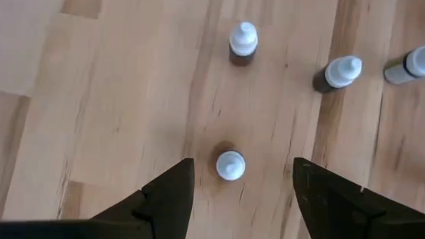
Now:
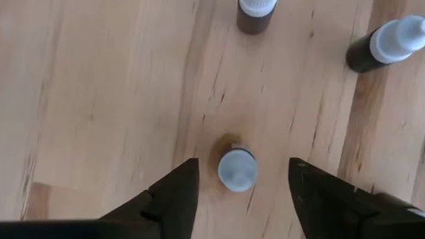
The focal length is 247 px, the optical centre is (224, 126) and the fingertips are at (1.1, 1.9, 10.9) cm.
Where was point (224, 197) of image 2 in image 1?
[221, 191]
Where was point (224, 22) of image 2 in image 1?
[220, 58]
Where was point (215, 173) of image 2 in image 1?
[214, 171]
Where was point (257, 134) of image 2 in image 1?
[246, 141]
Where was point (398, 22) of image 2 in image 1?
[340, 60]
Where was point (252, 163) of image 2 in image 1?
[241, 162]
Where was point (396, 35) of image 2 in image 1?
[338, 69]
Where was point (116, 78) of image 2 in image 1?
[137, 99]
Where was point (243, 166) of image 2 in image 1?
[235, 165]
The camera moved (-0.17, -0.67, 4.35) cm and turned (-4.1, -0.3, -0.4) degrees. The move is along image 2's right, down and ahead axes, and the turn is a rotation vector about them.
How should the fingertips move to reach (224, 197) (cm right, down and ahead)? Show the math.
Match in image 1: (221, 191)
Lens distortion: small
Corrected for the turn = (221, 191) rotated by (4.1, 0.3, 0.4) degrees = (222, 172)
Shift in y = 172 - 197 = -25 px
Pixels from centre = 172 - 126 = 46 px
Depth = (focal length * move down - pixels from centre * move ahead) / shift = (247 * (-0.67) - 46 * 4.35) / (-25) = (-165.49 - 200.1) / (-25) = -365.59 / (-25) = 14.6 cm
Right of the camera = (x - centre x) * depth / focal length = (224 - 224) * 14.6 / 247 = 0.0 cm
Down from the camera = (y - centre y) * depth / focal length = (197 - 126) * 14.6 / 247 = 4.2 cm
Offset = (right, down, depth) - fingertips = (0.0, 4.2, 14.6) - (1.1, 1.9, 10.9) = (-1.1, 2.3, 3.7) cm
Between the fingers? no
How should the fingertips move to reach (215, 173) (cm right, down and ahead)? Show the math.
Match in image 1: (214, 171)
Lens distortion: small
Corrected for the turn = (214, 171) rotated by (4.1, 0.3, 0.4) degrees = (215, 153)
Shift in y = 153 - 173 = -20 px
Pixels from centre = 153 - 126 = 27 px
Depth = (focal length * move down - pixels from centre * move ahead) / shift = (247 * (-0.67) - 27 * 4.35) / (-20) = (-165.49 - 117.45) / (-20) = -282.94 / (-20) = 14.1 cm
Right of the camera = (x - centre x) * depth / focal length = (215 - 224) * 14.1 / 247 = -0.5 cm
Down from the camera = (y - centre y) * depth / focal length = (173 - 126) * 14.1 / 247 = 2.7 cm
Offset = (right, down, depth) - fingertips = (-0.5, 2.7, 14.1) - (1.1, 1.9, 10.9) = (-1.6, 0.8, 3.2) cm
Between the fingers? no
